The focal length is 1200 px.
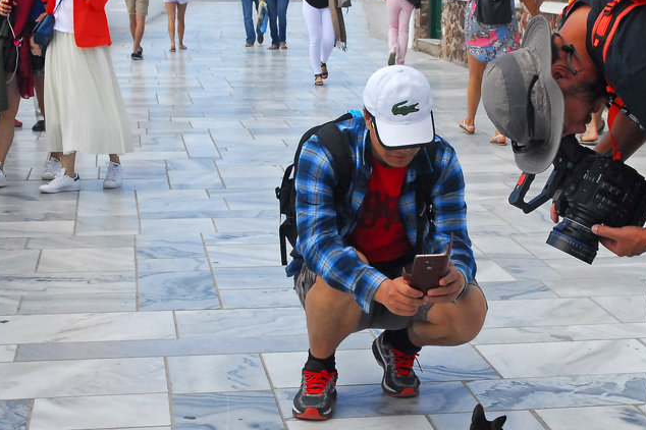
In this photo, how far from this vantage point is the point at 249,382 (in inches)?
171

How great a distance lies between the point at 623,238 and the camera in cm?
283

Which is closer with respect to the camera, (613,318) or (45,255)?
(613,318)

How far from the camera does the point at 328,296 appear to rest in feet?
12.4

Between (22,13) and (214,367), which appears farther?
(22,13)

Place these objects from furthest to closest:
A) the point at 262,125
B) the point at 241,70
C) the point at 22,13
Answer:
the point at 241,70
the point at 262,125
the point at 22,13

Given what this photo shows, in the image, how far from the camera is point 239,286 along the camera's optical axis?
5.59m

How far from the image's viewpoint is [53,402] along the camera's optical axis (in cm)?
415

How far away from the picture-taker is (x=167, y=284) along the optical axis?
562cm

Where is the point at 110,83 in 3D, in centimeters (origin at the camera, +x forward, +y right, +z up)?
(749, -131, 82)

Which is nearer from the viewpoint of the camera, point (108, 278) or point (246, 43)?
point (108, 278)

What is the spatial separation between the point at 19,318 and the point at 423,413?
194 cm

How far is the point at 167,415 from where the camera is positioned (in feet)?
13.3

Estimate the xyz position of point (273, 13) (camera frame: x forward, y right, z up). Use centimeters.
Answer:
(1799, -74, 301)

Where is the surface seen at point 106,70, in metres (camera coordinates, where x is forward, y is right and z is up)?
(7.48, -1.33, 0.89)

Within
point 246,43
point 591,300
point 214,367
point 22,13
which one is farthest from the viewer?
point 246,43

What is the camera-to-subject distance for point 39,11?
7.65 m

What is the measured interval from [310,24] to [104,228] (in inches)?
296

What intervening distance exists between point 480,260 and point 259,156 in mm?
3237

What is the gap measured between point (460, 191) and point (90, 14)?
407cm

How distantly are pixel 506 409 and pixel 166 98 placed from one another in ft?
28.6

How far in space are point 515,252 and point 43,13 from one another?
11.1 ft

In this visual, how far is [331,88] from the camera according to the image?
1336 centimetres
